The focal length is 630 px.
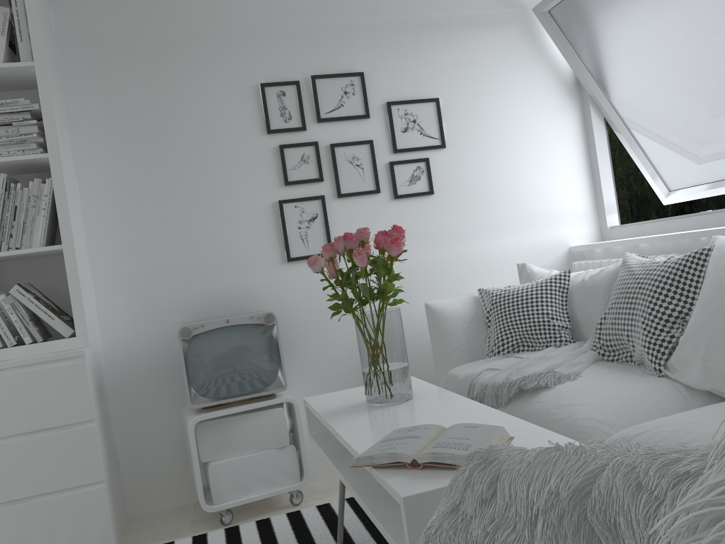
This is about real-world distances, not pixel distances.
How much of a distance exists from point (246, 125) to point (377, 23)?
34.9 inches

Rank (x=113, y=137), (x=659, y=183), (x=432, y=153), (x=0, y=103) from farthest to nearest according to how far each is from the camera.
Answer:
(x=659, y=183) → (x=432, y=153) → (x=113, y=137) → (x=0, y=103)

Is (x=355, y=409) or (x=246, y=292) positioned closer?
(x=355, y=409)

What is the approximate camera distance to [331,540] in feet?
7.58

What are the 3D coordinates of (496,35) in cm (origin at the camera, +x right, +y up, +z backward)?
(73, 129, -343)

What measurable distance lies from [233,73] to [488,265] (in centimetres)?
164

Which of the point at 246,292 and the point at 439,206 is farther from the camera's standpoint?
the point at 439,206

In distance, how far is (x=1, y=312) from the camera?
2516 millimetres

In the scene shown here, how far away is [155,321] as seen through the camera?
293 cm

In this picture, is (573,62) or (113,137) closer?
(113,137)

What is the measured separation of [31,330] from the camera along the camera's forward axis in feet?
8.32

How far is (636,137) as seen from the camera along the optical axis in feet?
11.4

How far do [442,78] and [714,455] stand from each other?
328 cm

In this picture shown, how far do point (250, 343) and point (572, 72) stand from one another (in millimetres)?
2359

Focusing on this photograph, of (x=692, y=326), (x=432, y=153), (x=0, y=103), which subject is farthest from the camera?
(x=432, y=153)

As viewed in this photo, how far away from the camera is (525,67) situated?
11.4 ft

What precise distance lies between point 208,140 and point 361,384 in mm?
1416

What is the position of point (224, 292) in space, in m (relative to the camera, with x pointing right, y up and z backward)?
(-0.66, -0.10, -3.02)

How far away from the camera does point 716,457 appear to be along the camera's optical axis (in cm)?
65

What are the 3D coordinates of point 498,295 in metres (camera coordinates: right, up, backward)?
(0.64, -0.11, -2.95)

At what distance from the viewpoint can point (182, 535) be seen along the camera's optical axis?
2578 mm

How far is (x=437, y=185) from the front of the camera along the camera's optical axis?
3316 mm

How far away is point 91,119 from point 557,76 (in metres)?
2.46
